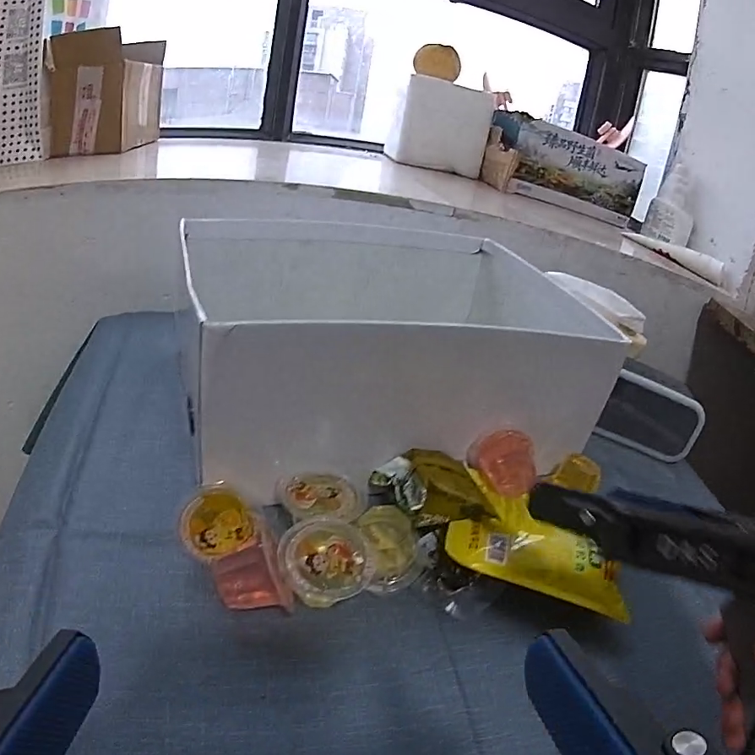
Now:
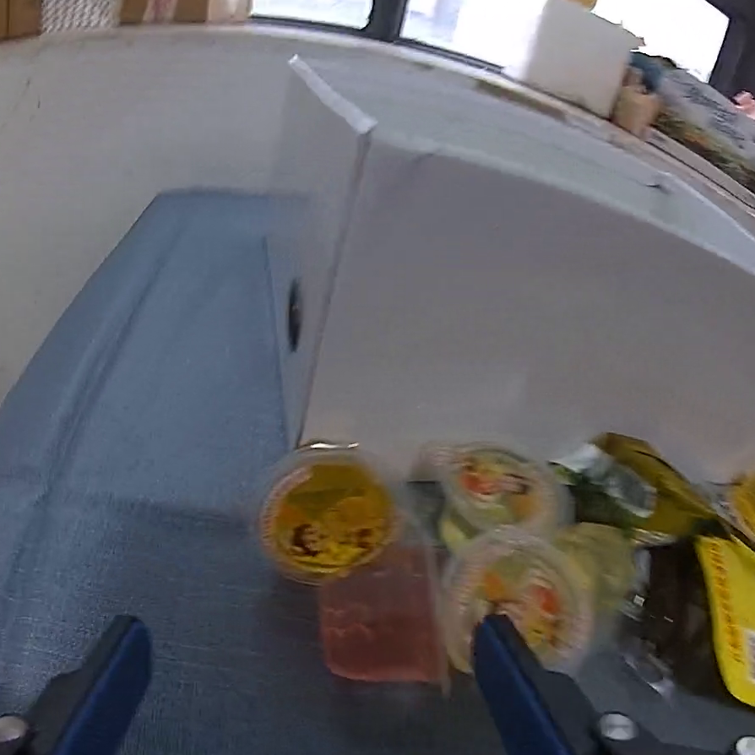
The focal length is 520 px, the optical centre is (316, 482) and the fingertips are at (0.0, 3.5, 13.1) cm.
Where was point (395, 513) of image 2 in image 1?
[255, 517]
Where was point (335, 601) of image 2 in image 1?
[224, 570]
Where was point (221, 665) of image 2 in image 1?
[167, 614]
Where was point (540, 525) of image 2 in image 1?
[342, 513]
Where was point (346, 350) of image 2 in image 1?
[215, 431]
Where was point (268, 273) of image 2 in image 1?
[181, 380]
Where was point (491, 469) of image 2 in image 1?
[313, 486]
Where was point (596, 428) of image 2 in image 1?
[405, 446]
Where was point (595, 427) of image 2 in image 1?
[404, 446]
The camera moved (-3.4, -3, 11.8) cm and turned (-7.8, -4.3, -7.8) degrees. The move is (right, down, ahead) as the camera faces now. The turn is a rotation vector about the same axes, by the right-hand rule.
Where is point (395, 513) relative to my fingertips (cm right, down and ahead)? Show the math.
Match in image 1: (255, 517)
Lens distortion: small
With the camera's turn undone = (255, 517) rotated by (7.8, 4.3, 7.8) degrees = (295, 440)
Shift in x = 295 - 395 = -100 px
Pixels from centre = 295 - 316 = -21 px
Depth = (focal length * move right - pixels from centre * move ahead) / shift = (520 * (-3.4) - (-21) * 11.8) / (-100) = (-1768 - (-247.8)) / (-100) = -1520.2 / (-100) = 15.2 cm
Right of the camera = (x - centre x) * depth / focal length = (395 - 316) * 15.2 / 520 = 2.3 cm
Down from the camera = (y - centre y) * depth / focal length = (513 - 482) * 15.2 / 520 = 0.9 cm
Offset = (right, down, depth) - fingertips = (2.3, 0.9, 15.2) - (0.0, 3.5, 13.1) = (2.3, -2.6, 2.1) cm
Between the fingers? no
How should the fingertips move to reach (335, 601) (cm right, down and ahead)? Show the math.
Match in image 1: (224, 570)
Lens distortion: small
With the camera's turn undone = (224, 570) rotated by (7.8, 4.3, 7.8) degrees = (259, 488)
Shift in y = 488 - 601 = -113 px
Pixels from centre = 488 - 482 = 6 px
Depth = (focal length * move down - pixels from centre * move ahead) / shift = (520 * (-3) - 6 * 11.8) / (-113) = (-1560 - 70.8) / (-113) = -1630.8 / (-113) = 14.4 cm
Right of the camera = (x - centre x) * depth / focal length = (335 - 316) * 14.4 / 520 = 0.5 cm
Down from the camera = (y - centre y) * depth / focal length = (601 - 482) * 14.4 / 520 = 3.3 cm
Offset = (right, down, depth) - fingertips = (0.5, 3.3, 14.4) - (0.0, 3.5, 13.1) = (0.5, -0.2, 1.3) cm
Between the fingers? maybe
